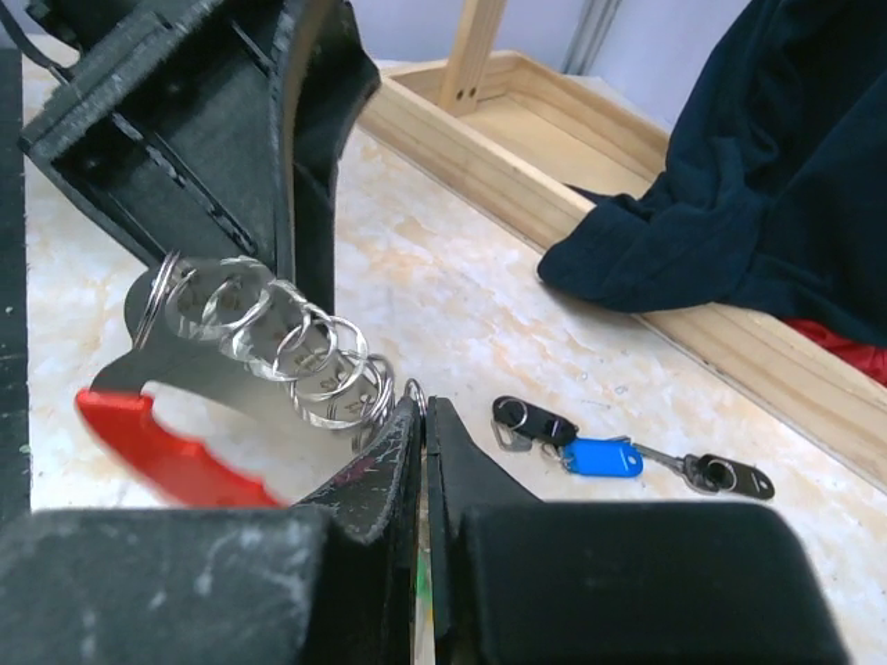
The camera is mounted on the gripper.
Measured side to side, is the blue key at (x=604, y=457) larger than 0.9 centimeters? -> yes
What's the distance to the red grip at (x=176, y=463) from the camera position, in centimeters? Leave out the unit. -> 15.9
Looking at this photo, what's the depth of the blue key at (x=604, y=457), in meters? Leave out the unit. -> 0.299
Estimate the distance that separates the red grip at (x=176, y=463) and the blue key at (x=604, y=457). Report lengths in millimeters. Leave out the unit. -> 220
